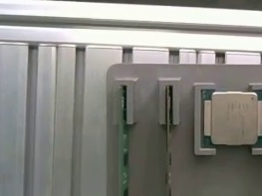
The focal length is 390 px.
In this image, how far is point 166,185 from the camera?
1.072ft

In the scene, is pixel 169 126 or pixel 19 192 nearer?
pixel 169 126

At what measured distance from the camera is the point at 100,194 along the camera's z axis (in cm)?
33.8

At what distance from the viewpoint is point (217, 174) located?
325 mm

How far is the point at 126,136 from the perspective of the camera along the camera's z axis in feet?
1.06

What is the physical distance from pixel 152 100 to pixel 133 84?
1.15 inches

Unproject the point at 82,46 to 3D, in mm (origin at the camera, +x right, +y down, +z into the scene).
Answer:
(-41, -44, 344)

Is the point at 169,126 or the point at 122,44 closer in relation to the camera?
the point at 169,126

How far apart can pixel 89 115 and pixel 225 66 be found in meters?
0.12

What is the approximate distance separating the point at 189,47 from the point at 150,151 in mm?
95

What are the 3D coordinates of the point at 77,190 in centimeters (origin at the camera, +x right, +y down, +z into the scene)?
(-4.5, 7.9, 34.2)

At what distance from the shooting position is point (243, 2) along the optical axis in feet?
3.83

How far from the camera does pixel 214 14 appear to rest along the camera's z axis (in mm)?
335

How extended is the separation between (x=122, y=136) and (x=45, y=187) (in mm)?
86

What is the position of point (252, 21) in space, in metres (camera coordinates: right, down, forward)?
(0.106, -0.067, 0.332)

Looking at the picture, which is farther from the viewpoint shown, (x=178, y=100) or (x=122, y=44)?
(x=122, y=44)

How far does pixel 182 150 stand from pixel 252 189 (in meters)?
0.07

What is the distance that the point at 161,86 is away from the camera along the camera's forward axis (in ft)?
1.02

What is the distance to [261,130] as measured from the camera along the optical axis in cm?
31.0

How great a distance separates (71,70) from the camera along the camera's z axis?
344mm

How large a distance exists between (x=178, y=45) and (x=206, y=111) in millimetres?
64
